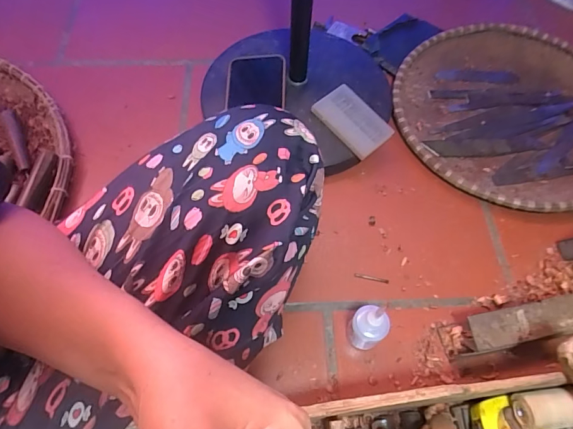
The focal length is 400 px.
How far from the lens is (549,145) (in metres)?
0.552

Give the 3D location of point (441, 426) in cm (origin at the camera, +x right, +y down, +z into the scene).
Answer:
(13.3, 18.2, 34.3)

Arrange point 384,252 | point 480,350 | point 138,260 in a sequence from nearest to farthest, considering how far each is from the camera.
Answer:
point 138,260 → point 480,350 → point 384,252

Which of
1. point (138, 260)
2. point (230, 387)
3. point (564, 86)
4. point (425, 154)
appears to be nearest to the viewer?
point (230, 387)

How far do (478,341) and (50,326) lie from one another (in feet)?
1.214

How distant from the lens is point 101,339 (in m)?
0.211

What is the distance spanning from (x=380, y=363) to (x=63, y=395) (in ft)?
0.974

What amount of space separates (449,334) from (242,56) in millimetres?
442

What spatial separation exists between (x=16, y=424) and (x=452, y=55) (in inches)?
27.18

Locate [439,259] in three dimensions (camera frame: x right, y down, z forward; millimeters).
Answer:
(183, 54, 479)

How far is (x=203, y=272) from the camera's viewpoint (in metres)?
0.303

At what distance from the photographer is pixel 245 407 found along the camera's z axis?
0.601ft

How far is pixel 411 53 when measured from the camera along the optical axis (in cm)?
60.9

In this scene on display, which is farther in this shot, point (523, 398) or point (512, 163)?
point (512, 163)

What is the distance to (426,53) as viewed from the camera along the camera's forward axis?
622 millimetres

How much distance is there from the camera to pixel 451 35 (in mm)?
628

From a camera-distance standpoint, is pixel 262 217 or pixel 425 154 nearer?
pixel 262 217

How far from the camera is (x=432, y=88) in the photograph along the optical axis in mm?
603

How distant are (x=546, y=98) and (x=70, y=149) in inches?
26.79

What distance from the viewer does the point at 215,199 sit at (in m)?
0.309

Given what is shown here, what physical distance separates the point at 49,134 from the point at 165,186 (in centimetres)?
33.7

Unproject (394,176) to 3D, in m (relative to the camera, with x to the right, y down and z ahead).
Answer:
(0.143, -0.051, 0.532)
